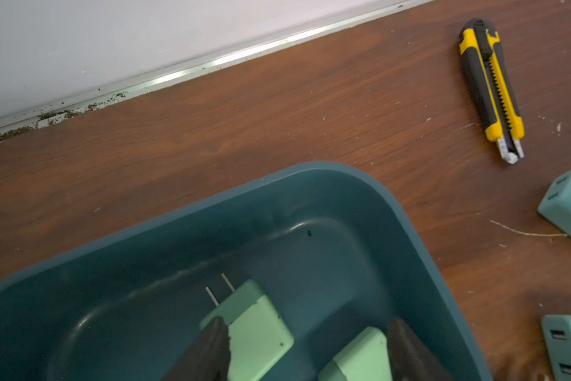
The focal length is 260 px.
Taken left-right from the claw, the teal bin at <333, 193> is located 2.1 cm right.
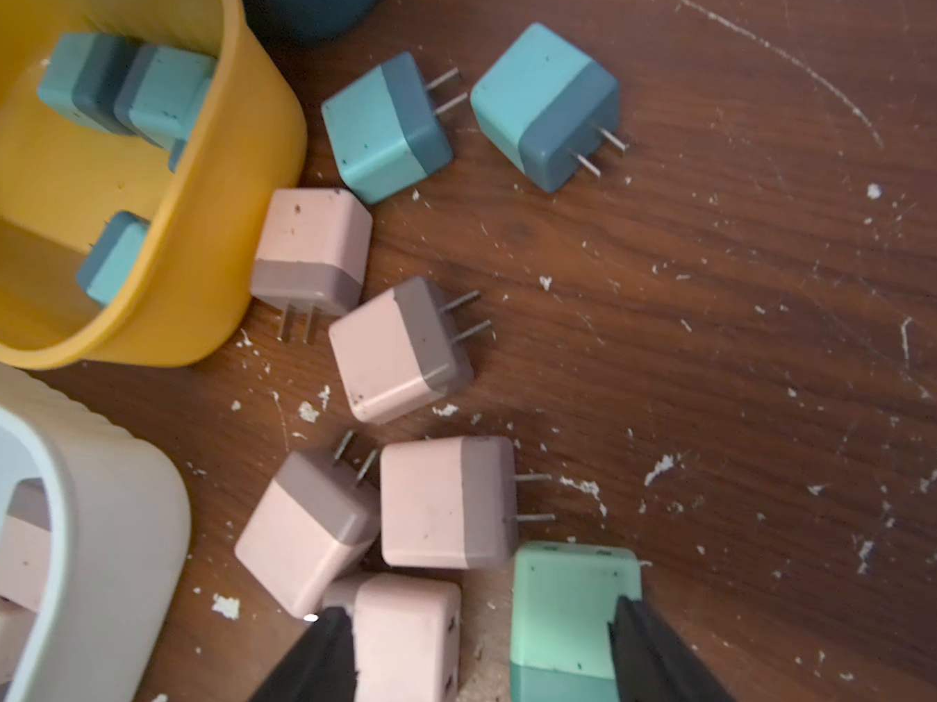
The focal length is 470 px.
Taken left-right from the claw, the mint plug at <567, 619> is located 3.2 cm right.
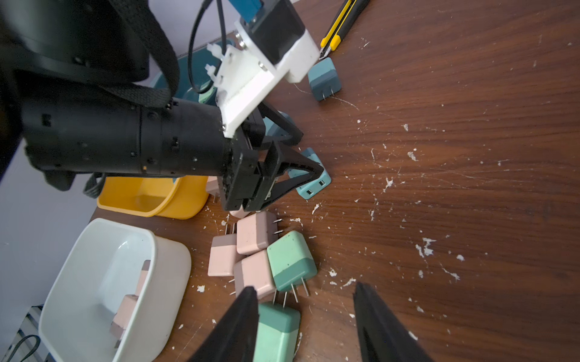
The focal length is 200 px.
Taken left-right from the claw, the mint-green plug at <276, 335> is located 2.2 cm left.
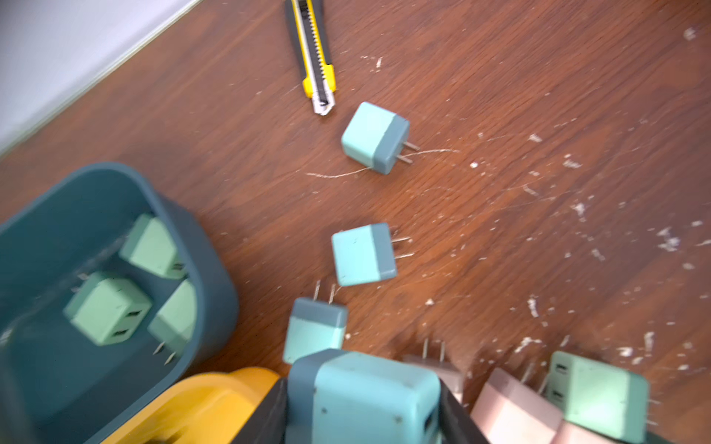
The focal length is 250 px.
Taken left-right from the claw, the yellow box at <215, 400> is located 11.5 cm left.
